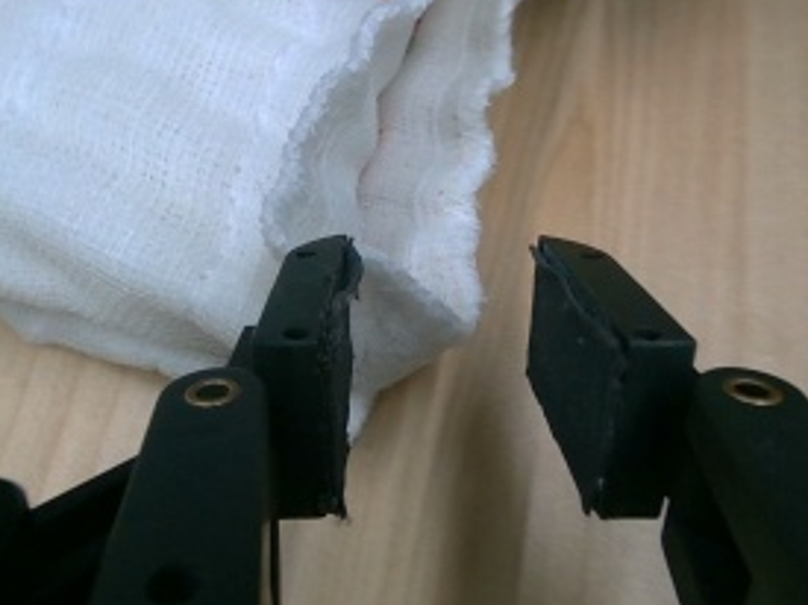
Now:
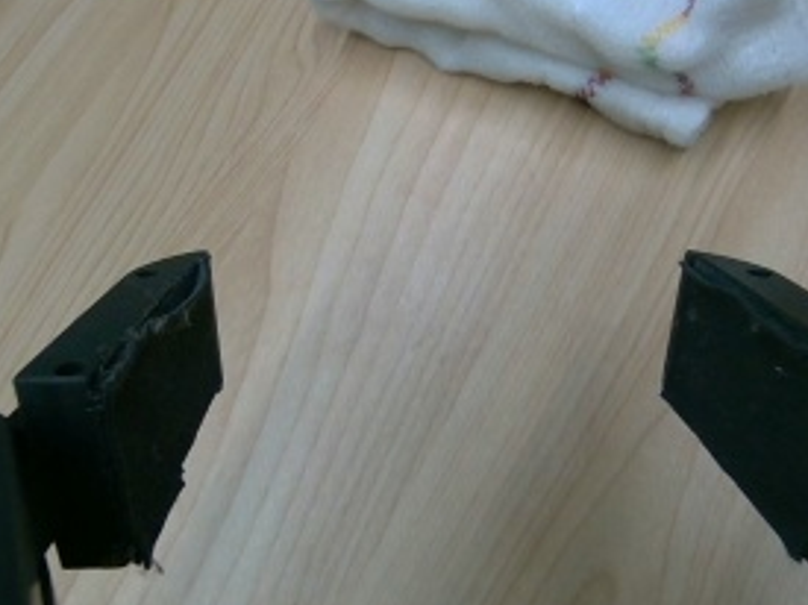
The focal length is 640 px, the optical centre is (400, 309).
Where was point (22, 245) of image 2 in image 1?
out of view
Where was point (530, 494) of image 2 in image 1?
out of view
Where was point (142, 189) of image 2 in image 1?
out of view
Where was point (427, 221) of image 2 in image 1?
out of view
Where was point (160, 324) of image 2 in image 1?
on the gripper
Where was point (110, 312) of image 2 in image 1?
on the gripper
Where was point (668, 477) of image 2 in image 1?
out of view
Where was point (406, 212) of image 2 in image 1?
out of view
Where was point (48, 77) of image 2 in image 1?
out of view
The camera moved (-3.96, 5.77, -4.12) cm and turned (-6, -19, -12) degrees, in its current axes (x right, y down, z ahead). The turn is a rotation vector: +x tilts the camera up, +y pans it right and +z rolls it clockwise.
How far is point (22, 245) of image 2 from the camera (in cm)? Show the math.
In image 1: out of view, so can't triangulate
Estimated depth ≈ 22.7 cm
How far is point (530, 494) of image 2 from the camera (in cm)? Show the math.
In image 1: out of view, so can't triangulate
Estimated depth ≈ 14.5 cm
